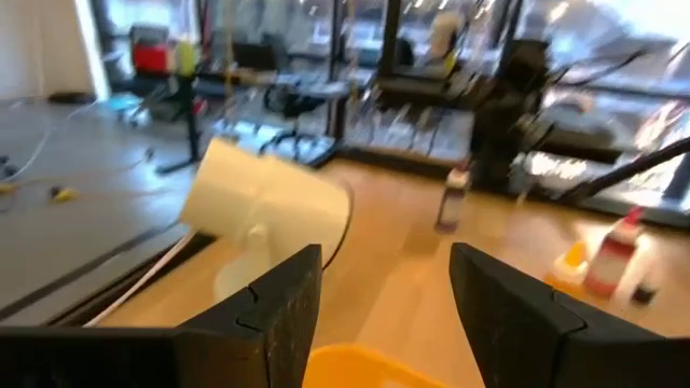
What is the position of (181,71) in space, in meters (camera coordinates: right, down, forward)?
(-1.114, -0.847, 2.315)

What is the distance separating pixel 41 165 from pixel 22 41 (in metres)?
1.575

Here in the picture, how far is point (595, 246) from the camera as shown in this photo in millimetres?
573

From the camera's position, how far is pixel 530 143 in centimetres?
56.0

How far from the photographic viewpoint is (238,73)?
7.712ft

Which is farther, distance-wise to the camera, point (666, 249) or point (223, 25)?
point (223, 25)

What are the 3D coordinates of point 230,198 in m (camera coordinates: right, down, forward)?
(-0.104, 0.001, 0.308)

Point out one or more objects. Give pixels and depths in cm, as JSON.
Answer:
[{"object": "big white cup", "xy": [271, 205], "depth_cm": 32.3}]

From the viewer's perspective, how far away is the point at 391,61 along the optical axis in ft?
3.794

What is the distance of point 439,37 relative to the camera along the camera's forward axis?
1.414 m

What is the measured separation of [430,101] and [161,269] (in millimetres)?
904

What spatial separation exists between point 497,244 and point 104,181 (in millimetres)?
2839

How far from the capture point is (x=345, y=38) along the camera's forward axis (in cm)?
335.7

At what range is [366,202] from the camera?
25.39 inches

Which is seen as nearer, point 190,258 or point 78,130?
point 190,258

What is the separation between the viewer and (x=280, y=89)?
2.264 metres

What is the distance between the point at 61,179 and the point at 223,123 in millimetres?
1539
